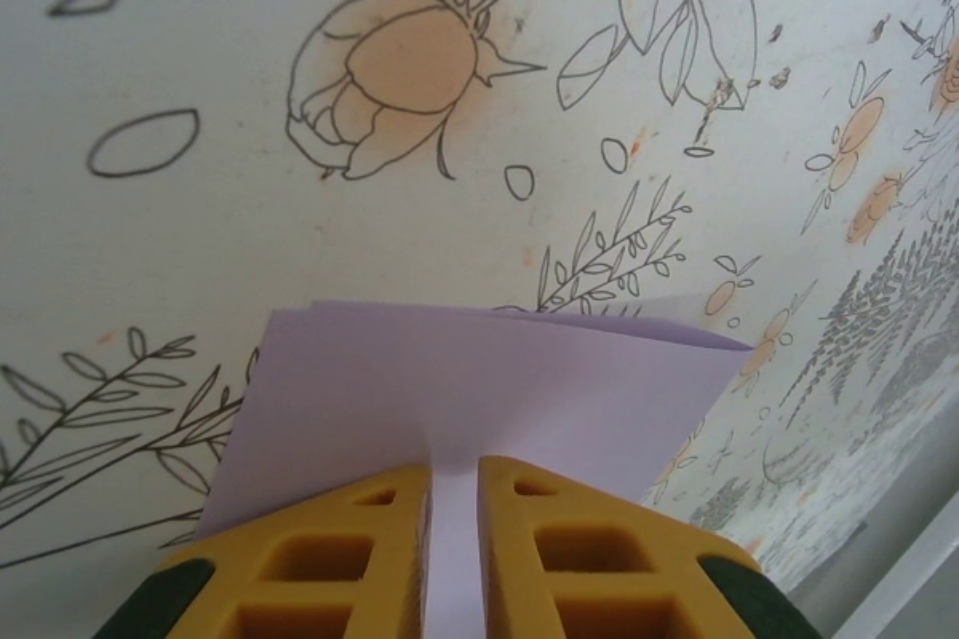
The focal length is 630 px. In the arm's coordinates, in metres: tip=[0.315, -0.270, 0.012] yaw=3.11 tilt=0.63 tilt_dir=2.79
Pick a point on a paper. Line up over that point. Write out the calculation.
Paper: at (363, 390)
Going straight down, the gripper lands at: (445, 479)
Gap right in the image ~ -0.011 m
Gap up in the image ~ 0.027 m
Image right, in the arm's axes = (cos(yaw), sin(yaw)) = (cos(3.11), sin(3.11)) = (-1.000, 0.032)
Image up, in the arm's axes = (-sin(yaw), cos(yaw)) = (-0.032, -1.000)
Move = gap right * image right + gap up * image up = -0.011 * (-1.000, 0.032) + 0.027 * (-0.032, -1.000) = (0.010, -0.027) m
New position = tip + move = (0.315, -0.270) + (0.010, -0.027) = (0.325, -0.297) m
Distance to move = sqrt(0.010**2 + (-0.027)**2) = 0.029 m
Lined up before the move (within 0.02 m)? 0.029 >= 0.02, so no
